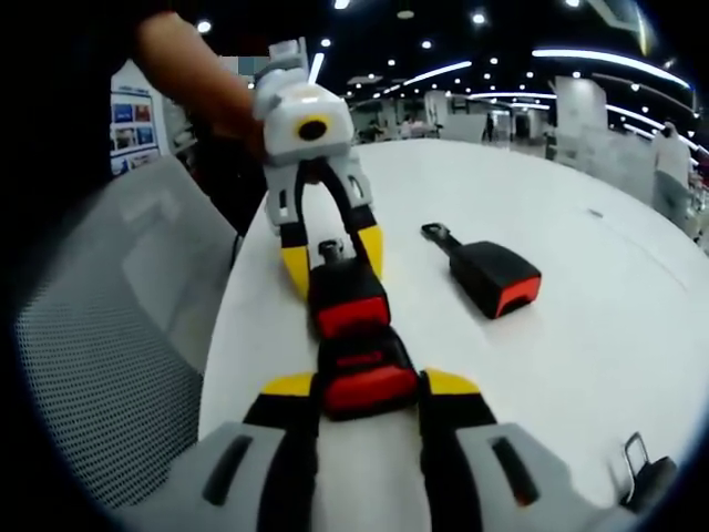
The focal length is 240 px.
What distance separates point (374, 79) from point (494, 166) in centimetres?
575.9

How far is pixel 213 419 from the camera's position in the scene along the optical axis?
0.106 meters

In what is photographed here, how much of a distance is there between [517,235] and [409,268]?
0.157 metres

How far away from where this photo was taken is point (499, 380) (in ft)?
0.365

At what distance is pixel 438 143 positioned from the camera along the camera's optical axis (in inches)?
43.57

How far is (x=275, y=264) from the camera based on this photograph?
0.254 meters

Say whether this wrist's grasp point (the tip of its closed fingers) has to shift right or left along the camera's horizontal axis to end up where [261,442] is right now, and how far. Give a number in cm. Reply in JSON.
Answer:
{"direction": "left", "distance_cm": 3.4}

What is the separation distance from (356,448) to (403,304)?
0.362 ft

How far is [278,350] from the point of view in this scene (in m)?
0.154

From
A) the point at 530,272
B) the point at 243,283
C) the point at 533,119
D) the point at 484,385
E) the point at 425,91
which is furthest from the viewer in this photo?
the point at 425,91

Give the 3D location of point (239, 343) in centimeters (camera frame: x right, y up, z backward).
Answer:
(-9.7, -5.6, -16.2)

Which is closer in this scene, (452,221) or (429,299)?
(429,299)

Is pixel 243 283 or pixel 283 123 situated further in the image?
pixel 243 283

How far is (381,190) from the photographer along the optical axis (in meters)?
0.434

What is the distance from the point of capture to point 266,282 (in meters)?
0.227

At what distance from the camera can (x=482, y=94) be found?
3.924 m

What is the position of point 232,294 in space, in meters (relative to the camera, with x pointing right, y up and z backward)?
(-0.136, -0.023, -0.218)

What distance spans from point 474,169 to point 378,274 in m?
0.522

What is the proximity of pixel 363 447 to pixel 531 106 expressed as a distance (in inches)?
243.94

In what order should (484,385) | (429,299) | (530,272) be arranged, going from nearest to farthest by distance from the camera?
(484,385) < (530,272) < (429,299)

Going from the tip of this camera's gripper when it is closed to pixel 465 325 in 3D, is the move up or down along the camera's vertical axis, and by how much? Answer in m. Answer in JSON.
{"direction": "up", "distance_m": 0.025}

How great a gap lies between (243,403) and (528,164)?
94.3 centimetres

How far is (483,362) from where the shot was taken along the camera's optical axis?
4.87 inches

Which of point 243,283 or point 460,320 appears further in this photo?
point 243,283

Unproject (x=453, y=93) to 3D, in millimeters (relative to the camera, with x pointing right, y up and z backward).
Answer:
(2254, 4407, -4218)

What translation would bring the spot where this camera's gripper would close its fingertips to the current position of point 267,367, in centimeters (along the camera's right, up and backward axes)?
(-6.9, -0.3, -1.7)

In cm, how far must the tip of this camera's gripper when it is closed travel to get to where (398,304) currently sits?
6.8
